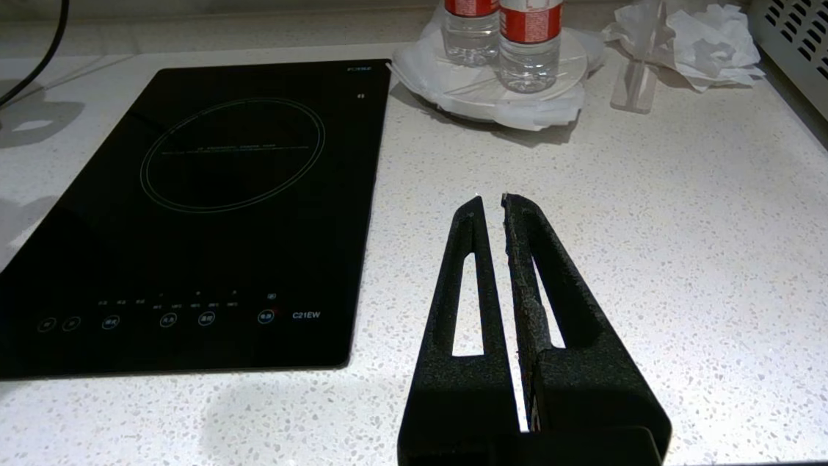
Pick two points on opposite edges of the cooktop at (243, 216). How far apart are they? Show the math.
Physical span ≈ 31.6 cm
Endpoints: (40, 224), (369, 212)
Span in the image = √((369 - 40)² + (224 - 212)²) = 329 px
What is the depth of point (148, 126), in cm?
54.5
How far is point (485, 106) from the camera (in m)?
0.500
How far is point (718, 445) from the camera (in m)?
0.303
